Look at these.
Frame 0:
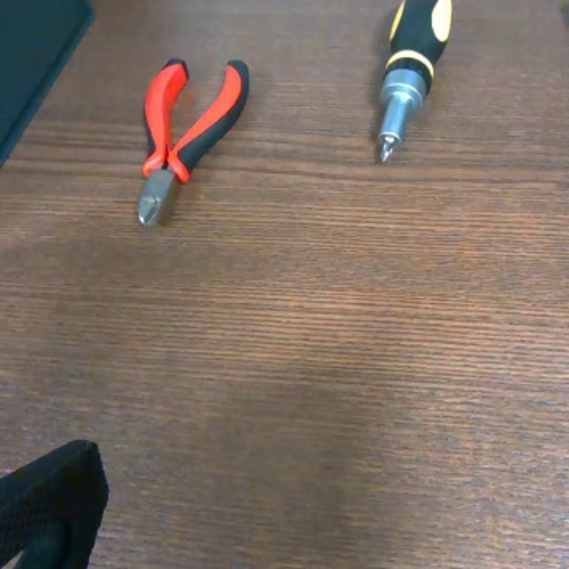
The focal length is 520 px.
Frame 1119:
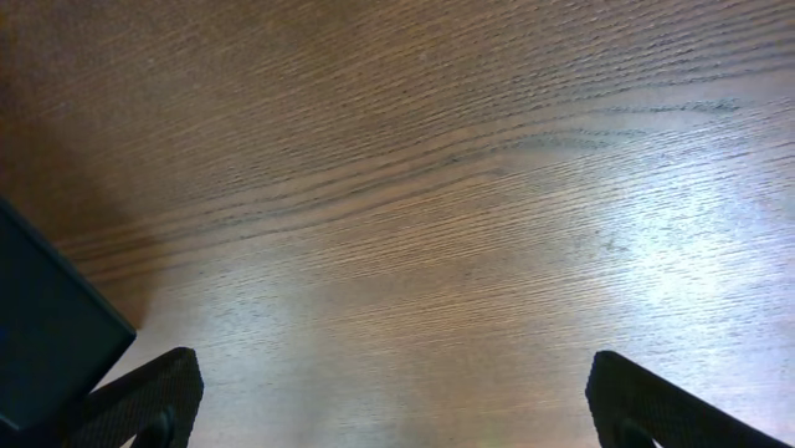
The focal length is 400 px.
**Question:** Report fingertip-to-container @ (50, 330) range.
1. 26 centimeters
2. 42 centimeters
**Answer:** 1.

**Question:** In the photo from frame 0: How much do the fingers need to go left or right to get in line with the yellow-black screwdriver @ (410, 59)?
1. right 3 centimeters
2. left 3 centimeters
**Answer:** 1.

